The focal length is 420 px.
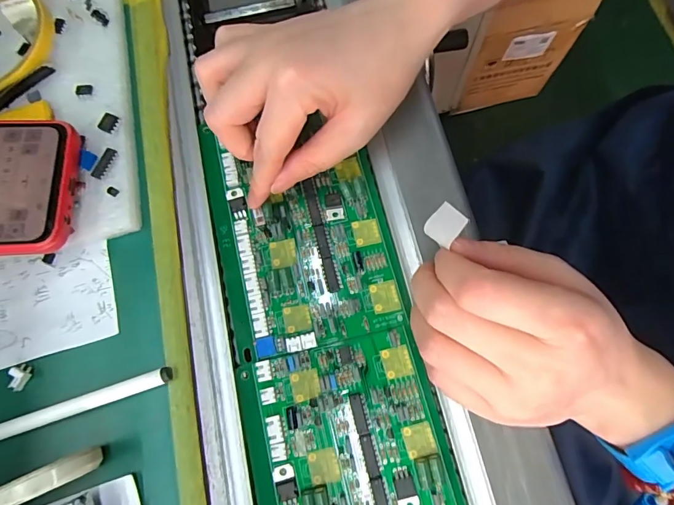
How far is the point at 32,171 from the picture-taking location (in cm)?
22.6

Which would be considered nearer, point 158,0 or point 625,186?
point 158,0

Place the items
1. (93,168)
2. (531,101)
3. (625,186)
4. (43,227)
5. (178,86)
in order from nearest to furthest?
1. (43,227)
2. (93,168)
3. (178,86)
4. (625,186)
5. (531,101)

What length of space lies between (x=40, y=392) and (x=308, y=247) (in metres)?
0.158

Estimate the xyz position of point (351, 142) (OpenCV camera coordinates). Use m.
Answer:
(0.008, -0.057, 0.219)

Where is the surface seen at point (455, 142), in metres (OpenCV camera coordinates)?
(0.344, -0.317, 1.214)

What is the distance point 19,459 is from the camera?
8.16 inches

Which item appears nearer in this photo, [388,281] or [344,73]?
[344,73]

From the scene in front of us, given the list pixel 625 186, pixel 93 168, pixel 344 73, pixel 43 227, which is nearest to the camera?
pixel 344 73

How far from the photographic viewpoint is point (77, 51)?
264 millimetres

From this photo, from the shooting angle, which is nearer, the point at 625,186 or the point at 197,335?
the point at 197,335

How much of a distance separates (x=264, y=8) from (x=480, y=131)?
951 mm

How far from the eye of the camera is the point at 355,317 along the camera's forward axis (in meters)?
0.234

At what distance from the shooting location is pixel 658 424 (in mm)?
190

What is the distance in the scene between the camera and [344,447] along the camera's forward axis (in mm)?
214

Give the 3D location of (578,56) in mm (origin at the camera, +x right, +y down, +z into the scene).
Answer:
(607, -493, 1057)

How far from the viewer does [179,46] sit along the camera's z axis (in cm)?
28.7

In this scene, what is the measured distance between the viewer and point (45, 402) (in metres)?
0.214

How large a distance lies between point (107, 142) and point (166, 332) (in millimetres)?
117

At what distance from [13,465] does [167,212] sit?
145 millimetres

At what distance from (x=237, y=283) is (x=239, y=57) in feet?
0.388

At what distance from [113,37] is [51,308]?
0.171 m

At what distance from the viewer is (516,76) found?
1.014m
